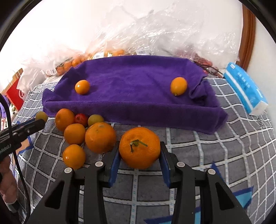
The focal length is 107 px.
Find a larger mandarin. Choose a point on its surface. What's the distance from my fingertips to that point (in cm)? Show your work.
Where the fingertips would meet: pixel (141, 146), depth: about 12.9 cm
Larger mandarin: pixel (140, 148), depth: about 9.1 cm
Ahead = object depth - fingertip depth = 9.1 - 12.9 = -3.8 cm
Right of the fingertips: about -0.1 cm
Down from the fingertips: about -0.9 cm
Straight-line distance = sqrt(ahead^2 + right^2 + down^2) = sqrt((-3.8)^2 + (-0.1)^2 + (-0.9)^2) = 3.9 cm
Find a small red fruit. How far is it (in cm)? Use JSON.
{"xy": [80, 119], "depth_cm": 14.8}
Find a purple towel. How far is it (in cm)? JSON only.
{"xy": [138, 77], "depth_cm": 24.1}
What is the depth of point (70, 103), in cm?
14.9
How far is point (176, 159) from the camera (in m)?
0.08
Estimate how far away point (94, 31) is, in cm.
31.2
